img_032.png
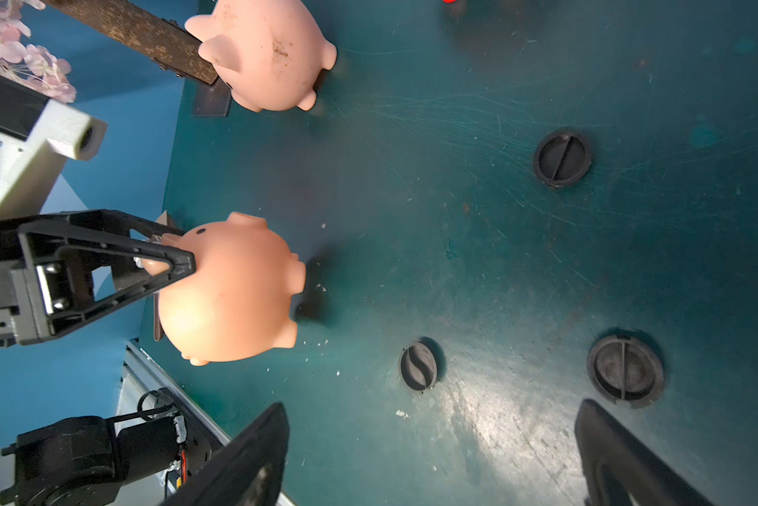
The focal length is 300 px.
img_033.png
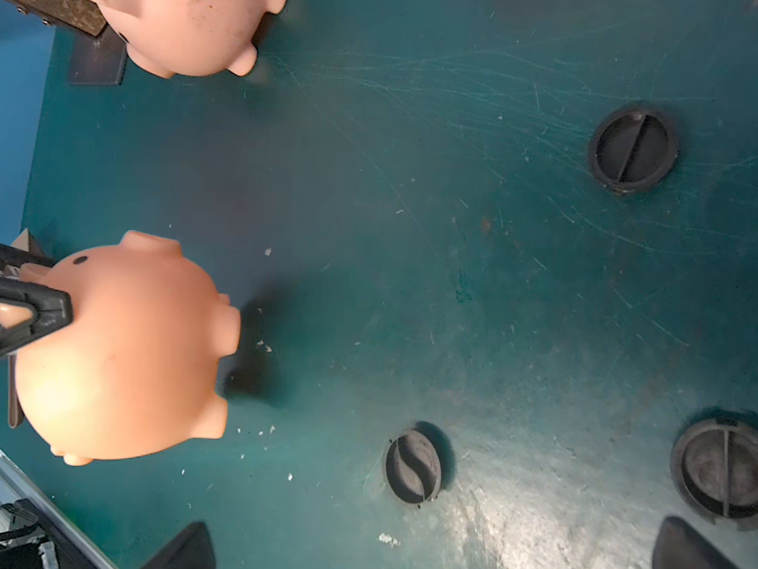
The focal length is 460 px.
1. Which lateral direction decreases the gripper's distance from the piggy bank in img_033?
Left.
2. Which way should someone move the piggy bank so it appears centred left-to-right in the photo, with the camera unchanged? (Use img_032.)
Right.
